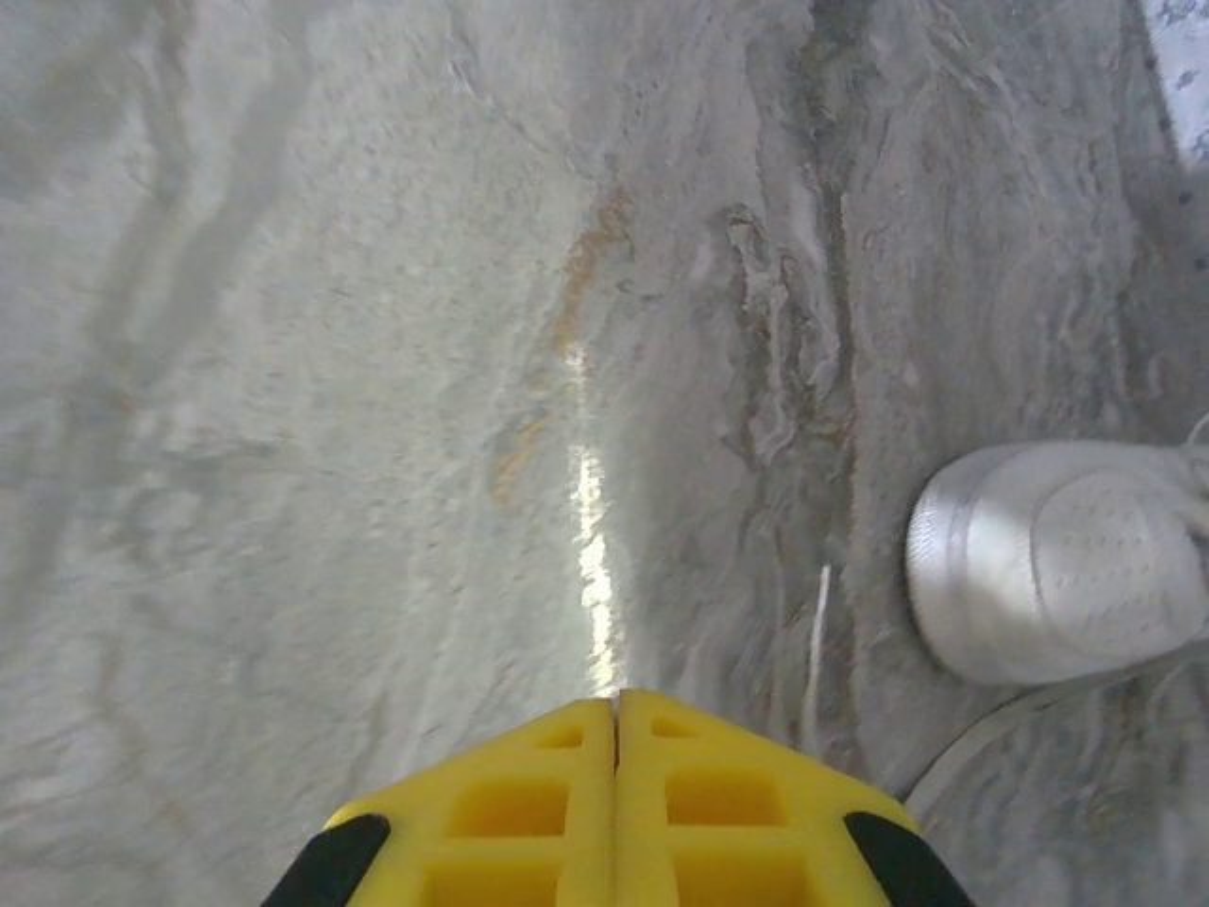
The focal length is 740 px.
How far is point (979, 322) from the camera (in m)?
0.361
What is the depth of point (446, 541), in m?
0.203
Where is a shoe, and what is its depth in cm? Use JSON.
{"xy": [1060, 552], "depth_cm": 26.0}
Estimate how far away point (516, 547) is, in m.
0.213
